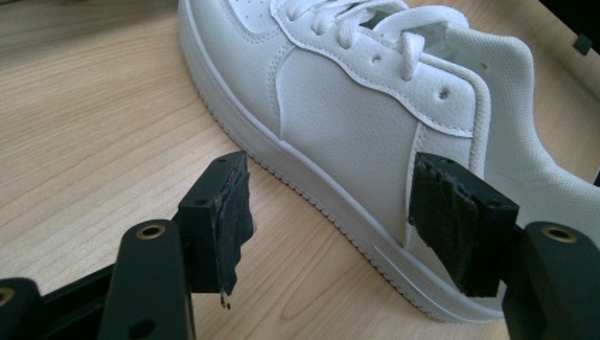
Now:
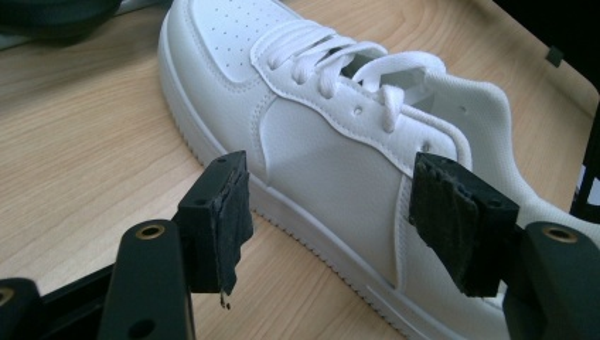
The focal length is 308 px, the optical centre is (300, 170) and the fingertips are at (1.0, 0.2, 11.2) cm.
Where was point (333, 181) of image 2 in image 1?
[346, 134]
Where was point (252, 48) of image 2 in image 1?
[272, 1]
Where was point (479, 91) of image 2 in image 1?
[502, 45]
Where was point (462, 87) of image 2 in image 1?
[484, 41]
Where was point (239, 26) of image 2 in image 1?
out of view
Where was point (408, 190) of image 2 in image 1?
[422, 140]
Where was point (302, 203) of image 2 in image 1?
[314, 157]
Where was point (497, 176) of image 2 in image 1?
[515, 137]
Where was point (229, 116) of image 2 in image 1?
[247, 67]
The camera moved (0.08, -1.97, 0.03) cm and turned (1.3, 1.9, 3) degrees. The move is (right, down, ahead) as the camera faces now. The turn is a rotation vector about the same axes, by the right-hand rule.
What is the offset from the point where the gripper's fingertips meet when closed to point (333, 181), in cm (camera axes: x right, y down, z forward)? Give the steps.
In image 1: (346, 134)
Lens distortion: small
With the camera's turn undone = (346, 134) rotated by (-1.3, -1.9, -3) degrees = (334, 139)
Shift in y = 139 - 181 = -42 px
Pixels from centre = 139 - 170 = -31 px
Depth = (focal length · move down - pixels from centre · move ahead) / shift = (308 · (-1.97) - (-31) · 0.03) / (-42) = (-606.76 - (-0.93)) / (-42) = -605.83 / (-42) = 14.4 cm
Right of the camera = (x - centre x) · depth / focal length = (333 - 300) · 14.4 / 308 = 1.5 cm
Down from the camera = (y - centre y) · depth / focal length = (181 - 170) · 14.4 / 308 = 0.5 cm
From the fingertips = (right, down, depth) - fingertips = (1.5, 0.5, 14.4) - (1.0, 0.2, 11.2) = (0.5, 0.3, 3.2) cm
If I closed now, would that point be between the fingertips? no
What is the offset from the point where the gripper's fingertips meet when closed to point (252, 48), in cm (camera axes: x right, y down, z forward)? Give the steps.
In image 1: (272, 1)
Lens distortion: small
With the camera's turn undone = (272, 1) rotated by (-1.3, -1.9, -3) degrees = (254, 11)
Shift in y = 11 - 48 = -37 px
Pixels from centre = 11 - 170 = -159 px
Depth = (focal length · move down - pixels from centre · move ahead) / shift = (308 · (-1.97) - (-159) · 0.03) / (-37) = (-606.76 - (-4.77)) / (-37) = -601.99 / (-37) = 16.3 cm
Right of the camera = (x - centre x) · depth / focal length = (252 - 300) · 16.3 / 308 = -2.5 cm
Down from the camera = (y - centre y) · depth / focal length = (48 - 170) · 16.3 / 308 = -6.5 cm
From the fingertips = (right, down, depth) - fingertips = (-2.5, -6.5, 16.3) - (1.0, 0.2, 11.2) = (-3.5, -6.7, 5.1) cm
If I closed now, would that point be between the fingertips? no
